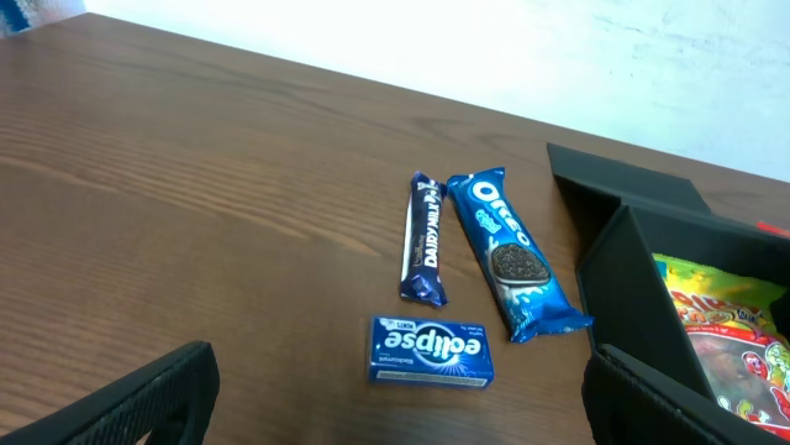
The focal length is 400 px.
**Looking at the blue Eclipse box, how wide is it?**
40mm

**Estimate the camera's range to the blue Eclipse box.**
245mm

**The blue Eclipse box — real length?**
75mm

